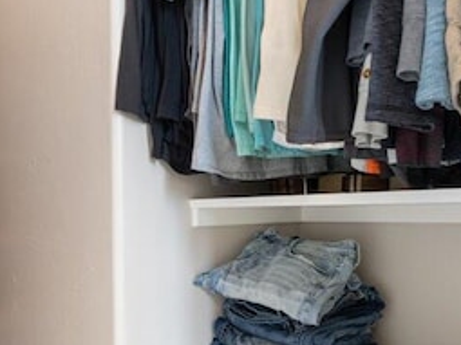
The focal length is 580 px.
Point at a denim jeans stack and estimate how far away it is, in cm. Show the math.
Position in the image: (291, 317)
Endpoints: (214, 329), (382, 302)
Apparent size = sqrt((382 - 214)^2 + (329 - 302)^2) = 170 px
Actual size ≈ 32.7 cm
Depth = focal length * actual size / apparent size = 580 * 32.7 / 170 = 111.6 cm
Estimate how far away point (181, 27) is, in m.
1.113
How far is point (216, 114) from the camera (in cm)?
100.3
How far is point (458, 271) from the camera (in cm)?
112.8
